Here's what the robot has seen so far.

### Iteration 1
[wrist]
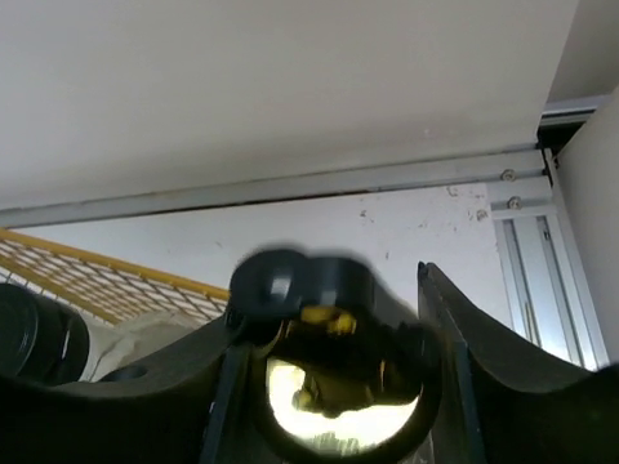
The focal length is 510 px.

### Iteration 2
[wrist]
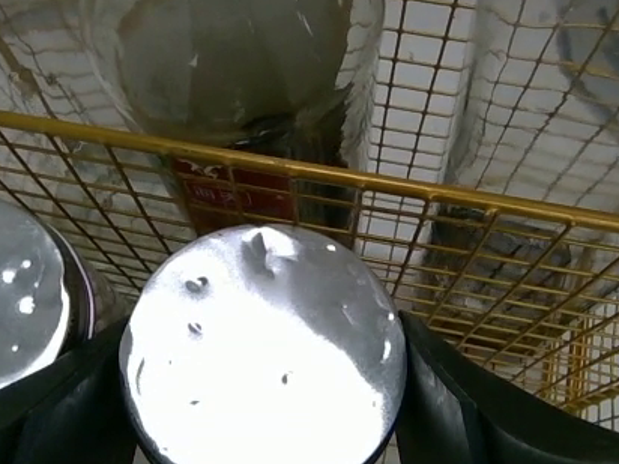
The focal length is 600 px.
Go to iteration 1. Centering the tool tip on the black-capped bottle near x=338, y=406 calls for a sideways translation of 0.003 m left.
